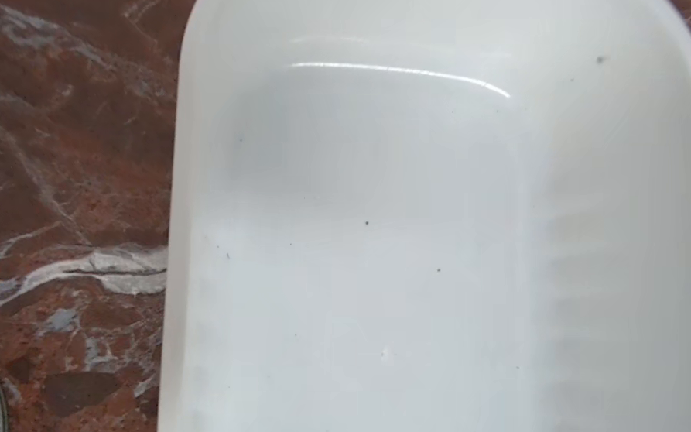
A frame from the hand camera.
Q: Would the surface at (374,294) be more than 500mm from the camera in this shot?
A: no
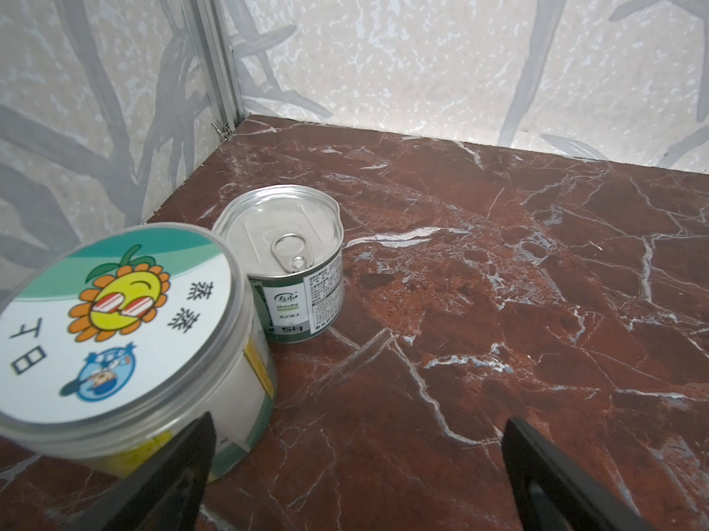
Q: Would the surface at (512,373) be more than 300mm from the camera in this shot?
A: no
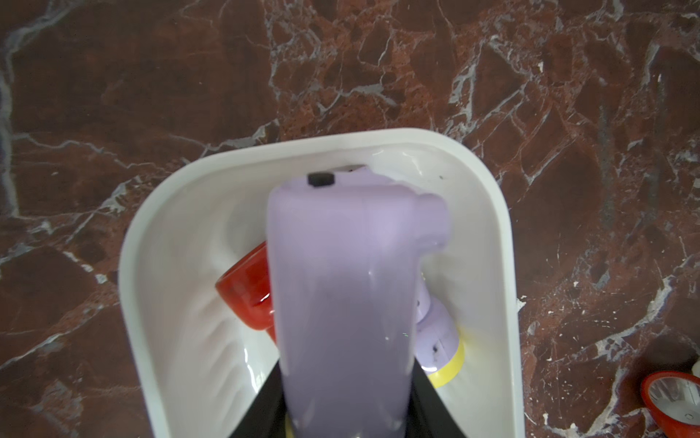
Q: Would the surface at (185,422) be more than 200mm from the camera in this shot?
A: no
